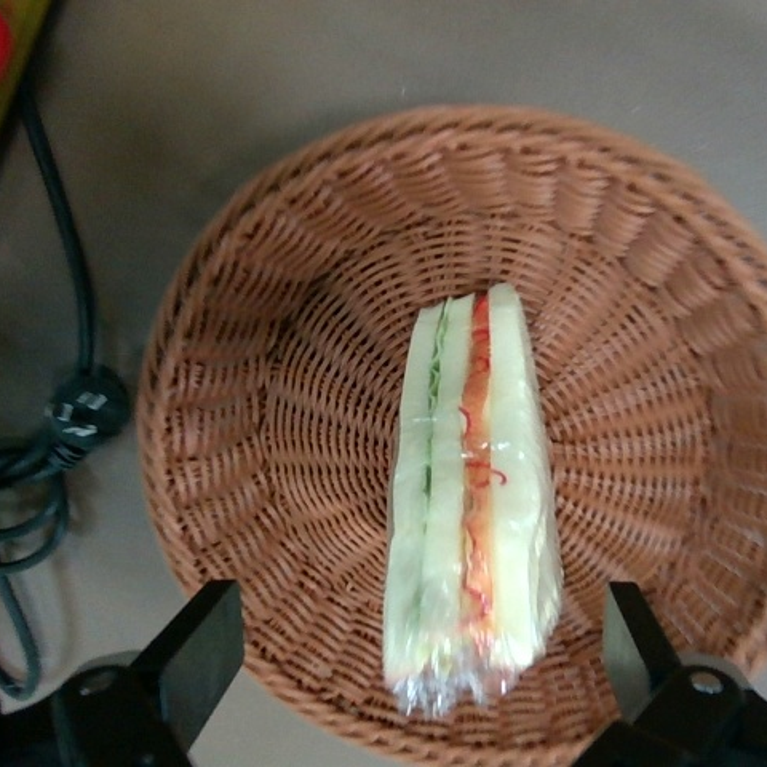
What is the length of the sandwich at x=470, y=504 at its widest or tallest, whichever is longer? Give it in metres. 0.147
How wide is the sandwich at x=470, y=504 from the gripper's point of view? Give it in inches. 2.3
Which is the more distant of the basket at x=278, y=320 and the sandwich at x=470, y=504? basket
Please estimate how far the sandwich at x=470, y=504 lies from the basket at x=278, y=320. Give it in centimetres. 14.2
